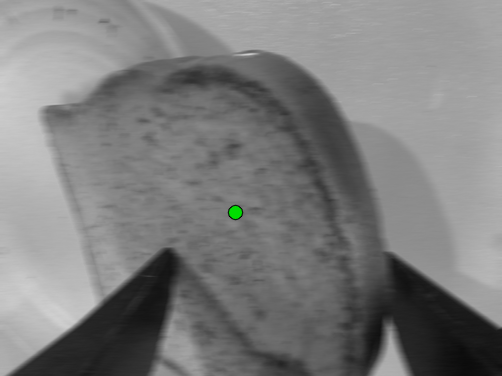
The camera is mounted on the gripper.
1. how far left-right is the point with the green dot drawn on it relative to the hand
0.5 in left
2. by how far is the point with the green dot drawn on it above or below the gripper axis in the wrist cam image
1.0 in up
